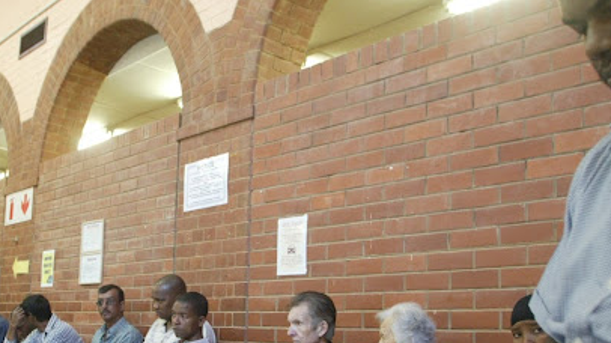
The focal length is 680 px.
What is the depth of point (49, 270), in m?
6.31
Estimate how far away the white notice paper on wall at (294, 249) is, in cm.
391.0
